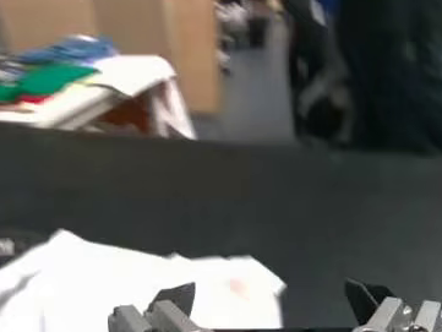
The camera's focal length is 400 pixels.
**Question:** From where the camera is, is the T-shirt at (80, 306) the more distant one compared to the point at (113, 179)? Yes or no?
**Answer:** No

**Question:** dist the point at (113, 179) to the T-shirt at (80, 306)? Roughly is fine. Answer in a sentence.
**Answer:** My estimate is 0.32m.

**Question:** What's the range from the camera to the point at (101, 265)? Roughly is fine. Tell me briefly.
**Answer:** About 0.45m.

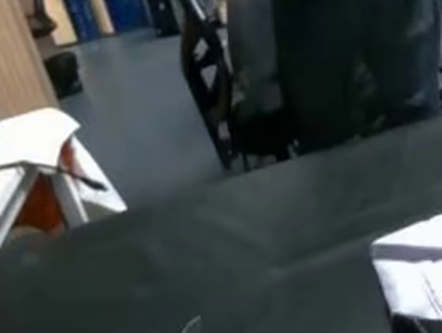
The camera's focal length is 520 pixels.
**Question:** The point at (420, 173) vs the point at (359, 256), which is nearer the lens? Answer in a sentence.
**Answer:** The point at (359, 256) is in front.

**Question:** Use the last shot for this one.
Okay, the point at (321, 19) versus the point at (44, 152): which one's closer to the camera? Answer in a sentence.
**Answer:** The point at (44, 152) is closer.

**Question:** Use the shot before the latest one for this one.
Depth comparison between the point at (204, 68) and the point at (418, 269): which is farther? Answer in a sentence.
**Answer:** That would be the point at (204, 68).

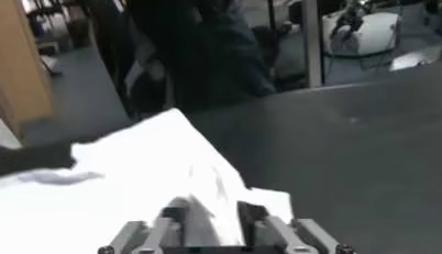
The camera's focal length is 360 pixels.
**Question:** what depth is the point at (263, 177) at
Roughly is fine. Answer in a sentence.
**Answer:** It's about 0.38m away.

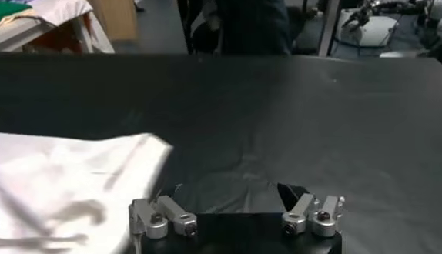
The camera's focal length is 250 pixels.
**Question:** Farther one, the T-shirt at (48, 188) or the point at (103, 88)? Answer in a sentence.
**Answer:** The point at (103, 88) is further.

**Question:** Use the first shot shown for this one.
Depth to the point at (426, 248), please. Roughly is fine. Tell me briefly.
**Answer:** About 0.47m from the camera.

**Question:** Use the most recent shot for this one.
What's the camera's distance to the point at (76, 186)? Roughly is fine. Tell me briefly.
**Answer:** Roughly 0.28m from the viewpoint.

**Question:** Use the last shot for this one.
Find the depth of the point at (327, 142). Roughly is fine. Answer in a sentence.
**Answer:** It's 0.37m away.

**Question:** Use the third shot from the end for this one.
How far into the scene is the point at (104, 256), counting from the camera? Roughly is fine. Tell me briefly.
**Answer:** About 0.52m from the camera.

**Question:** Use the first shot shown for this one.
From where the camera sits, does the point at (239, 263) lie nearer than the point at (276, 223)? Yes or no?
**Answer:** Yes

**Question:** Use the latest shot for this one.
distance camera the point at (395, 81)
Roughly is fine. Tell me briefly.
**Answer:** Approximately 0.49m.

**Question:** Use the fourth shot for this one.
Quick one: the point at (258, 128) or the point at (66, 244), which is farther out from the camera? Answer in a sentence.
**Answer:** The point at (258, 128) sits farther back.

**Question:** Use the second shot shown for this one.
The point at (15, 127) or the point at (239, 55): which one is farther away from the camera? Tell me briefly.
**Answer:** the point at (239, 55)

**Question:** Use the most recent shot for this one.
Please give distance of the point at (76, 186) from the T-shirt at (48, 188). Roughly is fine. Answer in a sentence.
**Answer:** It's about 0.03m.

